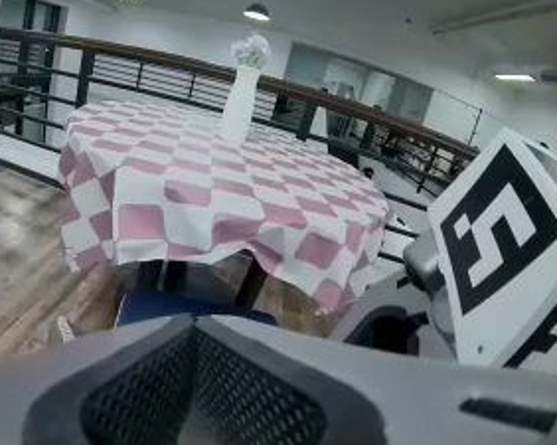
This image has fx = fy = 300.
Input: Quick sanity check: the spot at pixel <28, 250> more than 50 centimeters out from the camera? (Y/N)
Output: Y
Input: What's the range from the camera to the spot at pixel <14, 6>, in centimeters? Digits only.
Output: 305.3
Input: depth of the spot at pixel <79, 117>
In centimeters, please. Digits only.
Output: 63.2
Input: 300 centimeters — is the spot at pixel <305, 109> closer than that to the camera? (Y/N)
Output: Y
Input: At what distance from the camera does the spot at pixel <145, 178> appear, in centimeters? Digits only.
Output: 47.7
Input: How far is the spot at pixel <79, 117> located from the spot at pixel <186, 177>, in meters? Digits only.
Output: 0.400
